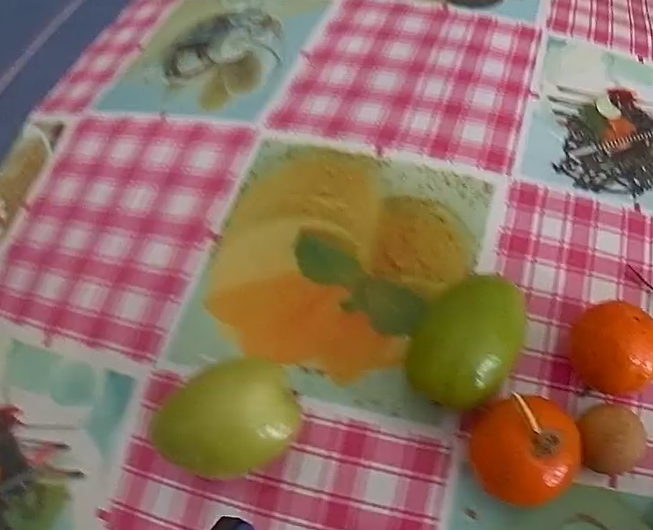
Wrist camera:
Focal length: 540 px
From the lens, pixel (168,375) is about 8.2 inches away.
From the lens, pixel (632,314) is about 6.6 inches away.
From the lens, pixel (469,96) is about 10.4 inches away.
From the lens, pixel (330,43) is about 11.7 inches away.
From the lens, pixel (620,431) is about 6.0 inches away.
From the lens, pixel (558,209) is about 8.9 inches away.
